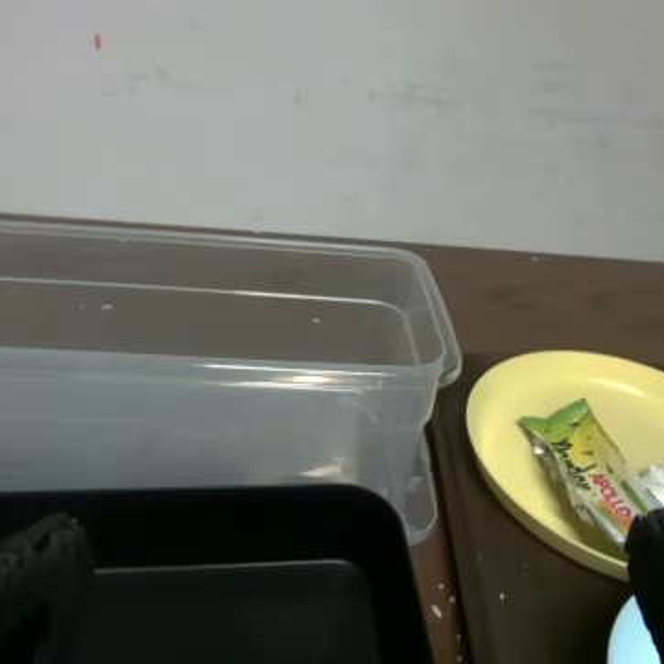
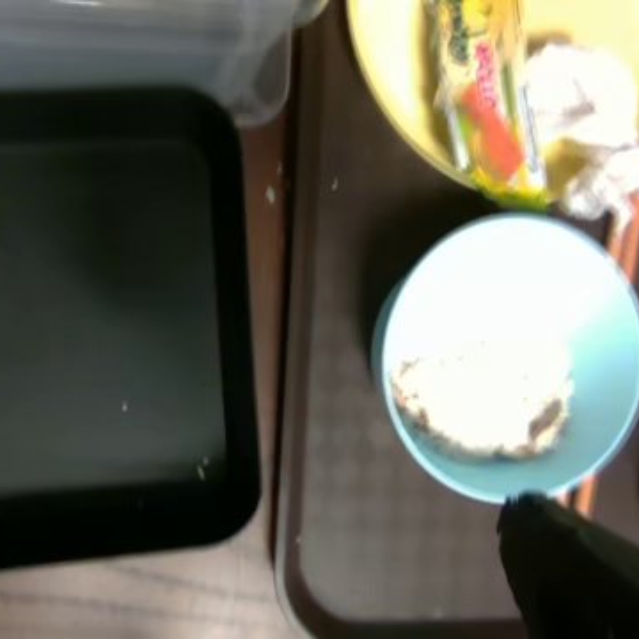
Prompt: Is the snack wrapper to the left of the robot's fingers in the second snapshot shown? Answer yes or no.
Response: no

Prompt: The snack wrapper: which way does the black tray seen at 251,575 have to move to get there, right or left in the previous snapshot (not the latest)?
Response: right

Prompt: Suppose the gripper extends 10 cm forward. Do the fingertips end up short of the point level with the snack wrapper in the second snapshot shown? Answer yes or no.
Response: yes

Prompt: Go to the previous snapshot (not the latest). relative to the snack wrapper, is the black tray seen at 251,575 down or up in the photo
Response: down

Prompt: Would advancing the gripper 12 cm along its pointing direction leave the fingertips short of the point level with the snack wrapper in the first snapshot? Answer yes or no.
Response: yes

